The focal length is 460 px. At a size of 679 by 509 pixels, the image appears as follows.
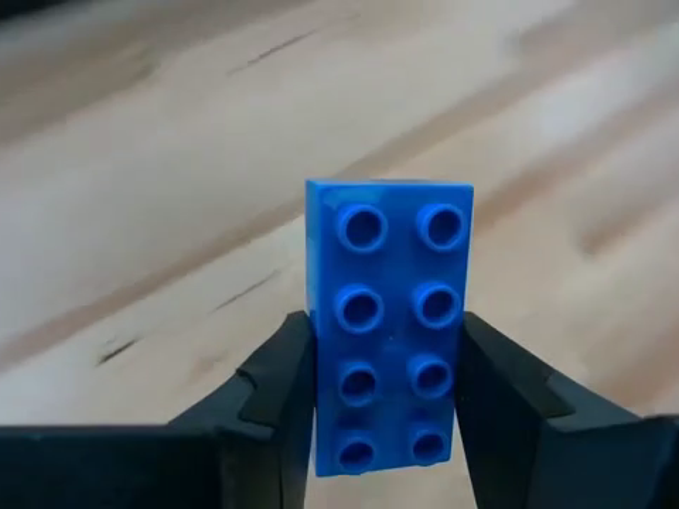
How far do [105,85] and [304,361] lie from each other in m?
0.125

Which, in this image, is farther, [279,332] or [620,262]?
[620,262]

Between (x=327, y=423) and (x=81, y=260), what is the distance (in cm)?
10.4

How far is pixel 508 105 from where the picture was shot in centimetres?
20.4

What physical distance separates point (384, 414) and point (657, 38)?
24.8cm

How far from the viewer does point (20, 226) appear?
14.5 cm

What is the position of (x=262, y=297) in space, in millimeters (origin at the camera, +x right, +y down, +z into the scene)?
(-29, 16, 171)

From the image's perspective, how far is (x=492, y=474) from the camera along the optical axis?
7.5 centimetres

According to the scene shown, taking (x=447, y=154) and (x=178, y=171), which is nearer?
(x=178, y=171)

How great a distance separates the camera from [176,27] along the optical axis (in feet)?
0.519

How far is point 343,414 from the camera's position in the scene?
3.92 inches

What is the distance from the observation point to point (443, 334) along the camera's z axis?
0.095 metres

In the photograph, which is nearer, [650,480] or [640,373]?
[650,480]

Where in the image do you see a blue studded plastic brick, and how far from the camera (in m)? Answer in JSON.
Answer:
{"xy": [388, 325], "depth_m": 0.101}

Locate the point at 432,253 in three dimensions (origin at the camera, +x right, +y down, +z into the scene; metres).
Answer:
(0.020, 0.000, 0.100)

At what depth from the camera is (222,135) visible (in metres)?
0.165

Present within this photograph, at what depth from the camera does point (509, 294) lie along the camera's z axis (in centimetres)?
20.7

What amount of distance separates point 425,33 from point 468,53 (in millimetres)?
22
